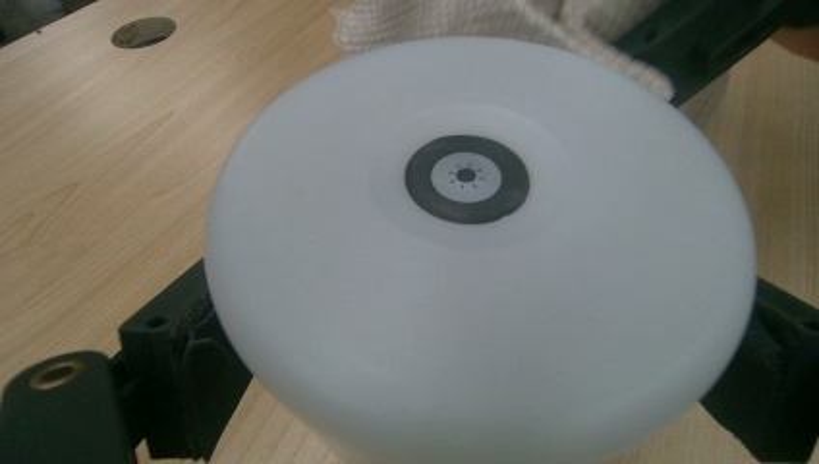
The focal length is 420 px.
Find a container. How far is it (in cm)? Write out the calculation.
Position in the image: (474, 252)
Endpoints: (207, 251), (754, 251)
Span in pixels = 754 − 207 = 547 px
Actual span ≈ 7.7 cm
Distance = focal length × actual span / span in pixels = 420 × 7.7 / 547 = 5.9 cm
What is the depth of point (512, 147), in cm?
6.7
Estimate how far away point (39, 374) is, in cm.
6.1
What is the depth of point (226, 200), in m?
0.063
